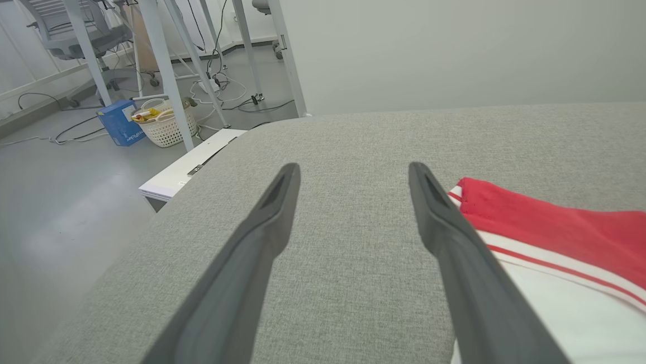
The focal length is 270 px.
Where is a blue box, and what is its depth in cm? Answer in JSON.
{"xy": [126, 132], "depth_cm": 141.6}
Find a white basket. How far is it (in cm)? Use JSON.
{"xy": [161, 129], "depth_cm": 129.1}
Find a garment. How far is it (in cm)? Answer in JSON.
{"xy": [623, 252], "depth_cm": 16.8}
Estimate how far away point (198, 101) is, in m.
1.84
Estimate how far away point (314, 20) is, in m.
0.63
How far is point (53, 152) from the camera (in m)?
1.71
